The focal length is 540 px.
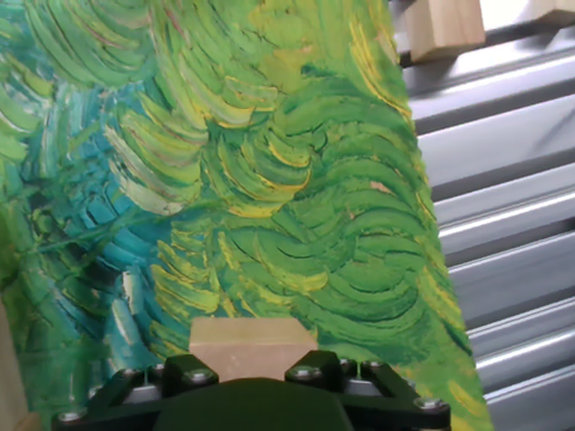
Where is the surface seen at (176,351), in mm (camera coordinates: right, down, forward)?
(-60, 74, 292)

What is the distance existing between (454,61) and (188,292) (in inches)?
8.01

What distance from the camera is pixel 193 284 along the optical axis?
0.966 ft

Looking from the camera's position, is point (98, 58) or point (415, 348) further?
point (415, 348)

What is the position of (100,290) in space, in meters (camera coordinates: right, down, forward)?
(-0.100, 0.040, 0.286)

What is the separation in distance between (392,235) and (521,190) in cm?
8.4

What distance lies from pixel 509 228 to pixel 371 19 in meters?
0.146

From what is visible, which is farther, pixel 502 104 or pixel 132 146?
pixel 502 104

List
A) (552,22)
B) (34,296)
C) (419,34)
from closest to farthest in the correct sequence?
(34,296) < (419,34) < (552,22)

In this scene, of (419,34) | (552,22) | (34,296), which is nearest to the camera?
(34,296)

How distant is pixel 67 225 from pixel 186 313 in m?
0.079

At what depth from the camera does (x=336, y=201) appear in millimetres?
309

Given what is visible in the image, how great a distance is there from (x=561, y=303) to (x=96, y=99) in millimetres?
293

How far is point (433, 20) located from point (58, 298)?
247 millimetres

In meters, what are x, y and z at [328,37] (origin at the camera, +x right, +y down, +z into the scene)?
(0.023, -0.101, 0.308)

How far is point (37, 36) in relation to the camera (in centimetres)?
28.1

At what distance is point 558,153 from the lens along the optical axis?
1.096ft

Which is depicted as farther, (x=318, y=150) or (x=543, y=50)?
(x=543, y=50)

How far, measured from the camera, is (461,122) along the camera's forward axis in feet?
1.063

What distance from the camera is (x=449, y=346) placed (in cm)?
32.0

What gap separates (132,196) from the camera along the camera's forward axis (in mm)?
289

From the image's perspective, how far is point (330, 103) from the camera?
30.9cm

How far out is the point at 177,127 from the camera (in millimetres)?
294
